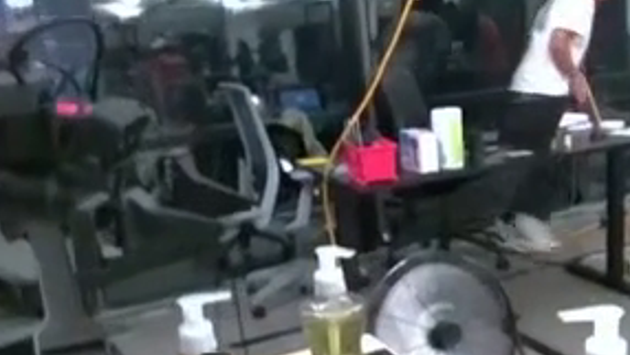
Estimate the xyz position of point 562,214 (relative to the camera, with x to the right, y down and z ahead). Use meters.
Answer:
(1.782, 0.267, 4.976)

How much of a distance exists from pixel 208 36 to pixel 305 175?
40.49 inches

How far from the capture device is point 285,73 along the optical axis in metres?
4.042

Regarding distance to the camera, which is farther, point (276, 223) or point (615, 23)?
point (615, 23)

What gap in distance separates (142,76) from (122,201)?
3.377 m

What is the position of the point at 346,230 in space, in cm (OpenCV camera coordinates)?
(15.1, 24.2, 320.9)

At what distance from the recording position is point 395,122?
3.020 meters

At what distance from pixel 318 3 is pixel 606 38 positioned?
207.5cm

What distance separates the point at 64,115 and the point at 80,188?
60mm

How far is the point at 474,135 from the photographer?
3.068 metres

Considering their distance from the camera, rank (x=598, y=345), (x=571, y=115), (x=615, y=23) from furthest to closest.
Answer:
(x=615, y=23), (x=571, y=115), (x=598, y=345)

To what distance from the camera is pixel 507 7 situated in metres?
4.464

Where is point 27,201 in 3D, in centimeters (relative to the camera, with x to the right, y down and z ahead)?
(-23.5, 2.2, 61.3)

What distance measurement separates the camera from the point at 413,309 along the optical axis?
238.9 centimetres

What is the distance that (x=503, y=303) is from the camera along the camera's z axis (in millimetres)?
2491

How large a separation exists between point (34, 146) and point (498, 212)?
155.76 inches

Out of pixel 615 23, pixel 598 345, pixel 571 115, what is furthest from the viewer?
pixel 615 23

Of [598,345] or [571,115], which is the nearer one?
[598,345]

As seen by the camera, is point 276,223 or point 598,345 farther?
point 276,223

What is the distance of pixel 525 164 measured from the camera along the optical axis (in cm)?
295.5

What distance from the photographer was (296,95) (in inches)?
160.34

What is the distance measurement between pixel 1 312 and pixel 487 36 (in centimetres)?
383.9

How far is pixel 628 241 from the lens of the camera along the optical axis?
4251 millimetres
